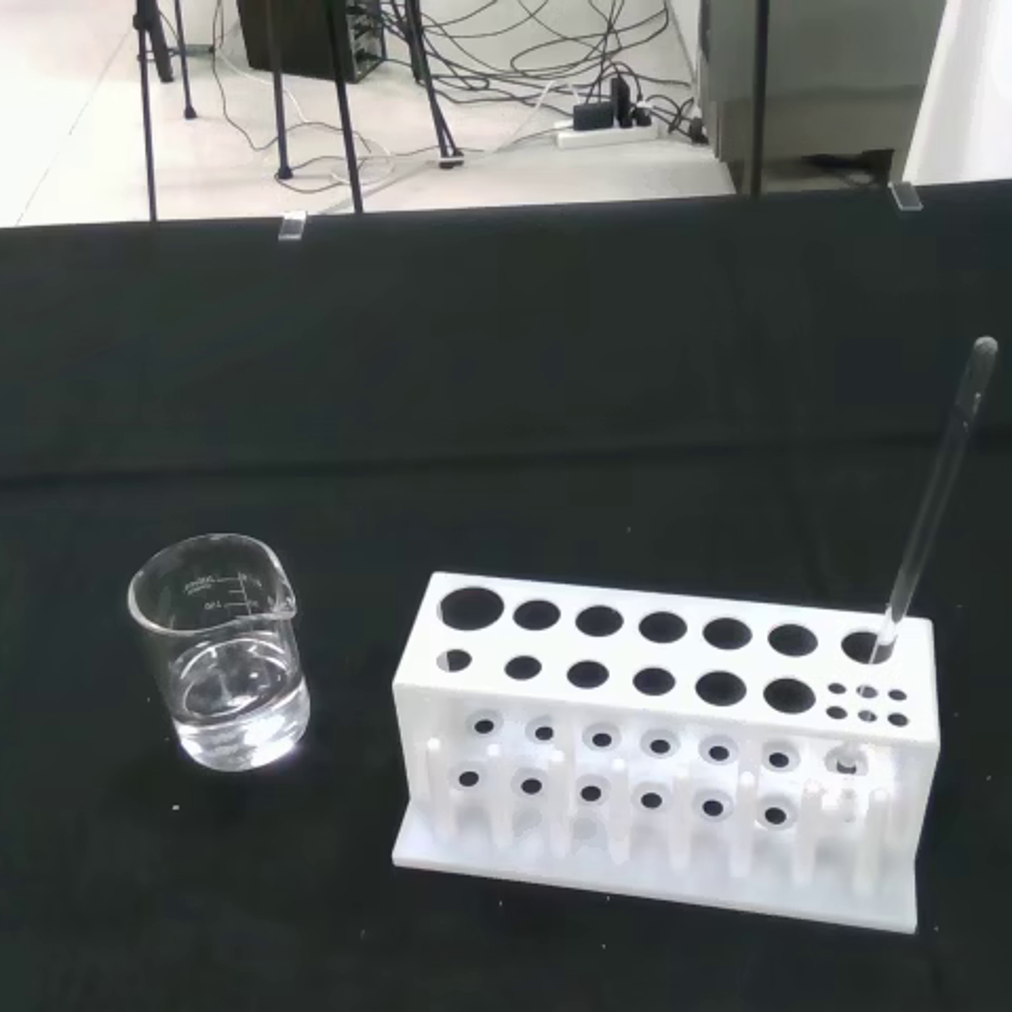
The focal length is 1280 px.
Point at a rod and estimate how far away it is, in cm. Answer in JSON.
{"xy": [979, 367], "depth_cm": 45.6}
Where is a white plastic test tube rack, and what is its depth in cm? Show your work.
Pixel: (665, 747)
Opposite edges: (399, 711), (931, 777)
Apparent size = √((931 - 399)² + (777 - 711)²) = 536 px
Actual size ≈ 22.6 cm
Distance = focal length · actual size / apparent size = 1280 · 22.6 / 536 = 54.0 cm
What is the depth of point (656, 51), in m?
3.144
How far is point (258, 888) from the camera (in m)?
0.577
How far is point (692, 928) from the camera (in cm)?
55.6
